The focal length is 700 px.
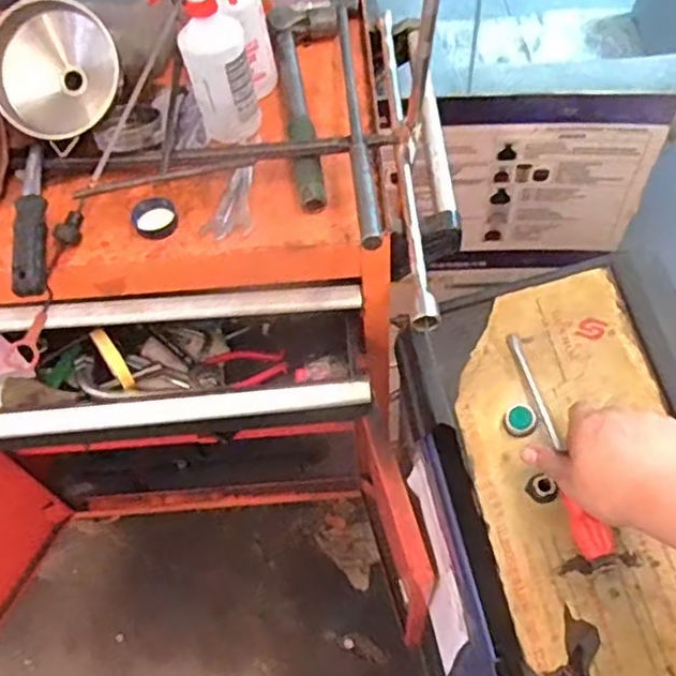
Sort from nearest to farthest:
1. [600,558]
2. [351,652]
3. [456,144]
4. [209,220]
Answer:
[600,558] < [209,220] < [456,144] < [351,652]

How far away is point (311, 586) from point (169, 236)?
0.95 m

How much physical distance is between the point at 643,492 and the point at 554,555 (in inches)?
6.20

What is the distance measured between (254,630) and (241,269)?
3.079ft

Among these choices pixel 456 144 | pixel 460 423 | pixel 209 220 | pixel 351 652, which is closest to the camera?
pixel 460 423

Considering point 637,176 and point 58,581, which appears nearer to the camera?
point 637,176

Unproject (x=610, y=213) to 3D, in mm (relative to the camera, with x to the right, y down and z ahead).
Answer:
(516, -236, 1308)

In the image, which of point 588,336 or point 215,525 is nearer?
point 588,336

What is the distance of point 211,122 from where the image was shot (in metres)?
0.81

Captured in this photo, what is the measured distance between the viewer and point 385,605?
1.45 m

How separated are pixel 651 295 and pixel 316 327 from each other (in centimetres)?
43.7

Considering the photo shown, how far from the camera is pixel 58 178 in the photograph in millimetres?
824

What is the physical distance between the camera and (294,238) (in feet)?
2.50

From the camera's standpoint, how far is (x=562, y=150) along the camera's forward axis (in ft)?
3.96

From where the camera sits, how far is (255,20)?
31.10 inches

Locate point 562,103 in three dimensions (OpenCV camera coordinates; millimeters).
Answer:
(366, -381, 1128)

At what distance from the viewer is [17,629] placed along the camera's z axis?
144.0cm

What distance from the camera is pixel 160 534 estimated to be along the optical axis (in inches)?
58.49

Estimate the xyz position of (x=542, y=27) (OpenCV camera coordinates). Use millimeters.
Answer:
(519, -786, 1761)

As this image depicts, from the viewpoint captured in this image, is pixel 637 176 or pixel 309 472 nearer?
pixel 637 176

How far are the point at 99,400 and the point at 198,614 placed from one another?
0.74 metres

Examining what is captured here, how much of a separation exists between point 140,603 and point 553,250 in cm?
110.4

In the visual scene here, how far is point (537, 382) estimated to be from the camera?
0.69 metres
